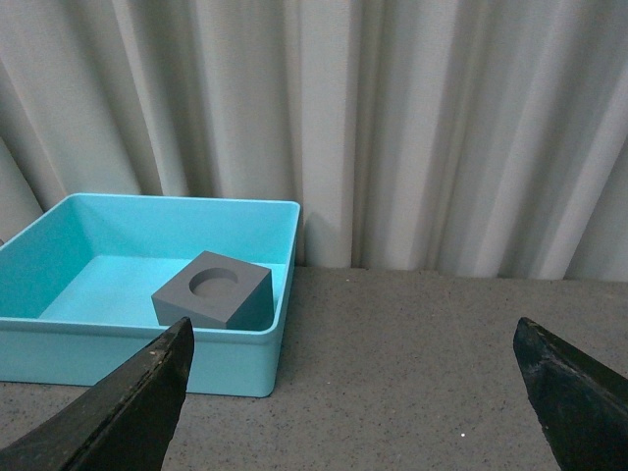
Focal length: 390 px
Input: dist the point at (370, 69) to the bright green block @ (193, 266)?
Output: No bright green block in this image.
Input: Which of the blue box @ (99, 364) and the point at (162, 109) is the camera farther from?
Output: The point at (162, 109).
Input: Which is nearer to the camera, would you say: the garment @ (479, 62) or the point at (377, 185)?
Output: Garment not found.
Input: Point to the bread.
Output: No bread in view.
